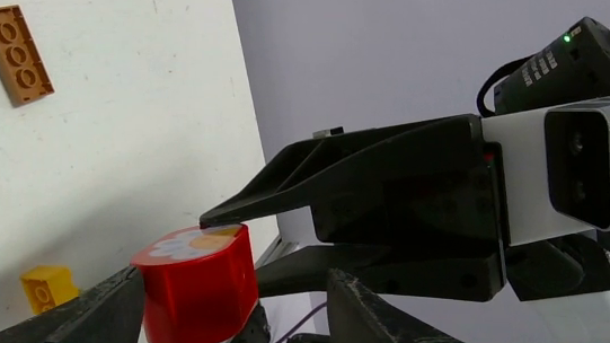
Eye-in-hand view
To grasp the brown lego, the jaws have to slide left.
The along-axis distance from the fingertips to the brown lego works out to 0.220 m.
